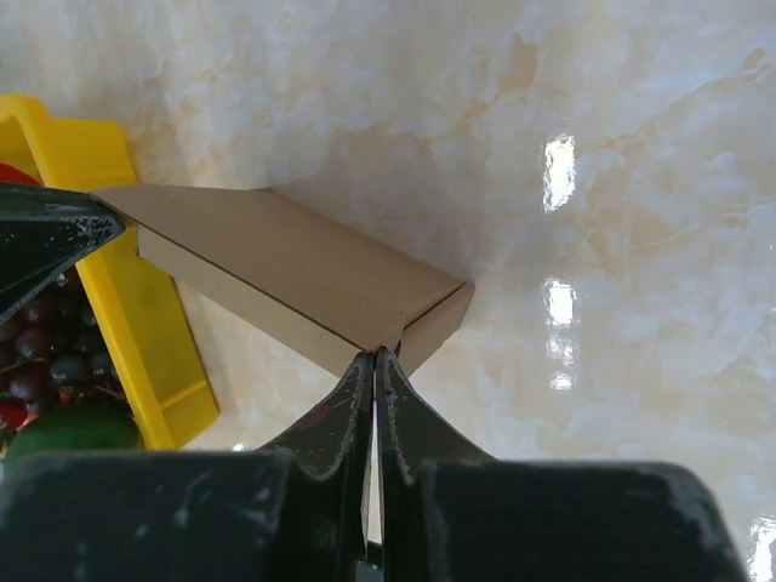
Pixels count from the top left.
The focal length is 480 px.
The off-center distance of the box at <291, 267> from the gripper centerline is 3.3 cm left.
The forward offset of the box at <291, 267> from the gripper's fingertips along the gripper's pointing direction is 4.4 cm.
